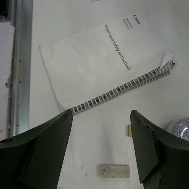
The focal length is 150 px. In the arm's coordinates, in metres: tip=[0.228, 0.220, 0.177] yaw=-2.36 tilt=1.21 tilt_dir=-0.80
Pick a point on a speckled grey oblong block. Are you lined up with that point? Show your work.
Speckled grey oblong block: at (115, 171)
Where the gripper would land, going straight down: (101, 131)
Gap right in the picture ≈ 0.026 m
Gap up in the picture ≈ -0.071 m
Picture right, in the arm's axes = (cos(yaw), sin(yaw)) = (cos(-2.36), sin(-2.36)) = (-0.710, -0.704)
Picture up, in the arm's axes = (-sin(yaw), cos(yaw)) = (0.704, -0.710)
Move = gap right * picture right + gap up * picture up = 0.026 * (-0.710, -0.704) + (-0.071) * (0.704, -0.710) = (-0.068, 0.032) m
New position = tip + move = (0.228, 0.220) + (-0.068, 0.032) = (0.160, 0.252) m
Length of the move = sqrt((-0.068)^2 + 0.032^2) = 0.075 m
Lined up (within 0.02 m)? 0.075 >= 0.02, so no
